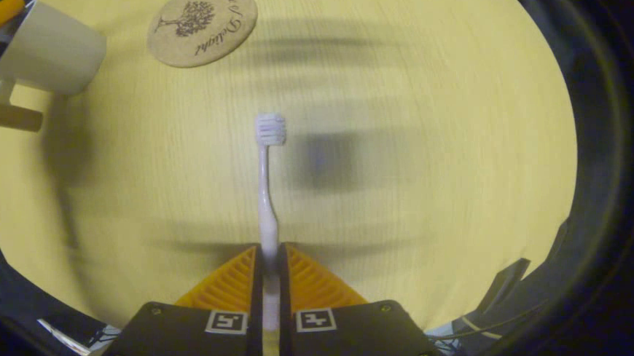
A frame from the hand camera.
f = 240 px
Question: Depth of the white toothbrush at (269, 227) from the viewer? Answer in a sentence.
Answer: The estimated depth of the white toothbrush at (269, 227) from the camera is 147 mm.

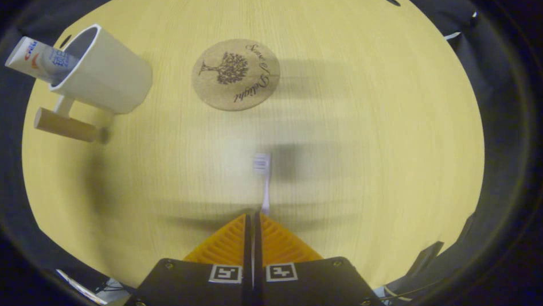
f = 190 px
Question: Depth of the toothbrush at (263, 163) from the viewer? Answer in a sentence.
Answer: The estimated depth of the toothbrush at (263, 163) from the camera is 176 mm.

